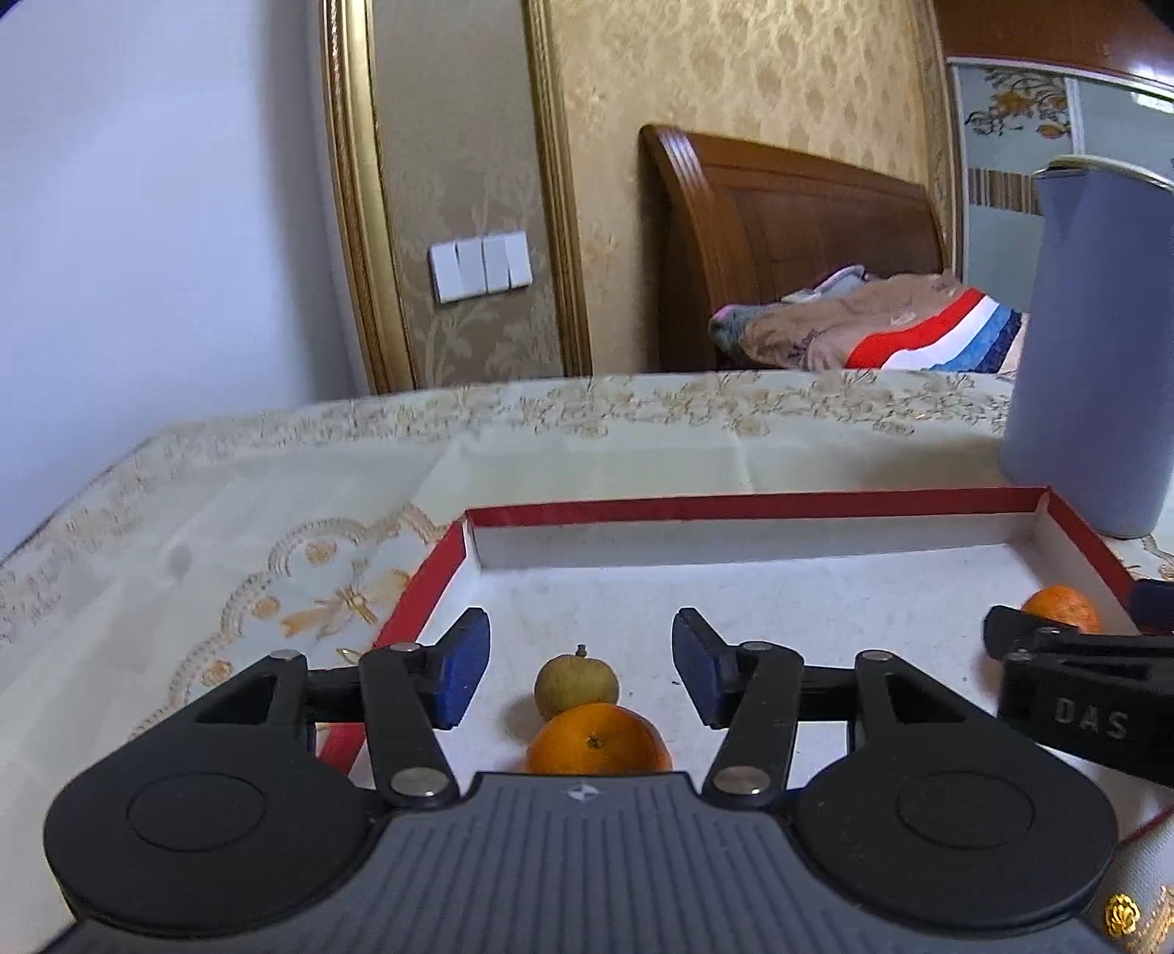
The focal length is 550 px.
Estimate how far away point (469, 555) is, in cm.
26.3
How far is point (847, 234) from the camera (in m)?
1.421
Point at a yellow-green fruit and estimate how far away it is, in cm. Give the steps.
Pixel: (569, 680)
Endpoints: (534, 689), (612, 670)
Span in the image = √((612 - 534)² + (689 - 670)²) = 80 px
True span ≈ 2.8 cm
Distance from the camera = focal length · true span / span in the image = 550 · 2.8 / 80 = 19.2 cm
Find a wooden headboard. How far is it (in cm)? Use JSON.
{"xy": [764, 220], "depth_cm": 116.9}
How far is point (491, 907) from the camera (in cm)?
4.1
